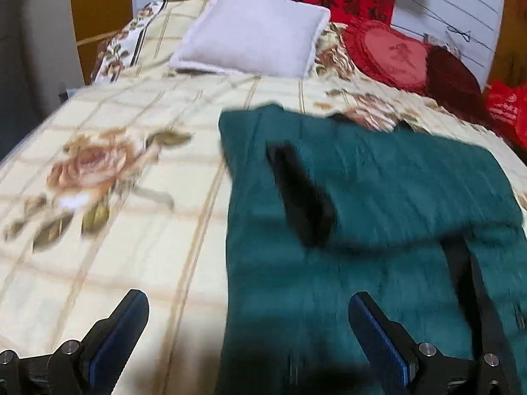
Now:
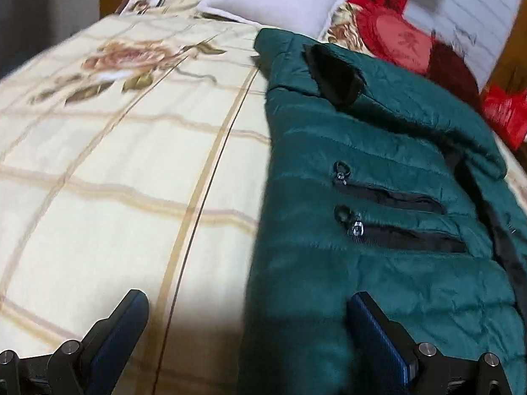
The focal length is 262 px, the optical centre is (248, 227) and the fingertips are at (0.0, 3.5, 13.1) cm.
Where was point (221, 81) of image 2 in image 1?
[180, 203]
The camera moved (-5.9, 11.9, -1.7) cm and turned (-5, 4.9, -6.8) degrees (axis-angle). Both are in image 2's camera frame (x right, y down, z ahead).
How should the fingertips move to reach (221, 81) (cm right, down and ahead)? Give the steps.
Same point in image 1: (180, 203)
Lens distortion: too large to triangulate
Estimated depth ≈ 28.6 cm
Right of the camera ≈ -3.3 cm
Down from the camera ≈ -17.9 cm
From the fingertips = (right, down, depth) − fingertips = (-3.3, -17.9, 28.6) − (0.0, 3.5, 13.1) = (-3.3, -21.4, 15.5) cm
Between the fingers? no
